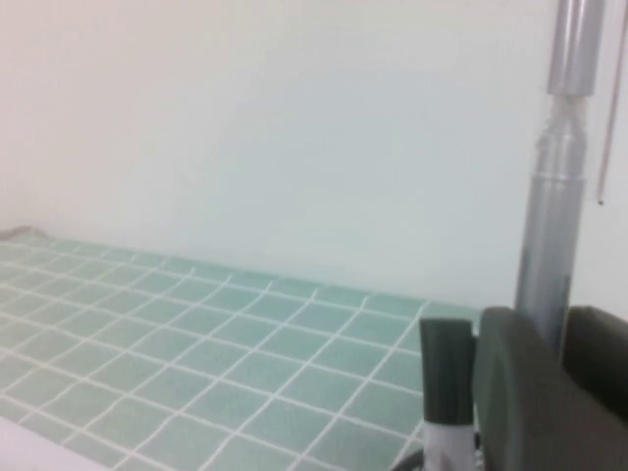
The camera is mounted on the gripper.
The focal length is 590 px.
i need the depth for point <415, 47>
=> 43.1 centimeters.
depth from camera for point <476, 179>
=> 44.1 centimeters.
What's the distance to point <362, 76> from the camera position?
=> 46.2 centimeters.
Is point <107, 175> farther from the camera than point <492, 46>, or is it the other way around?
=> Point <107, 175>.
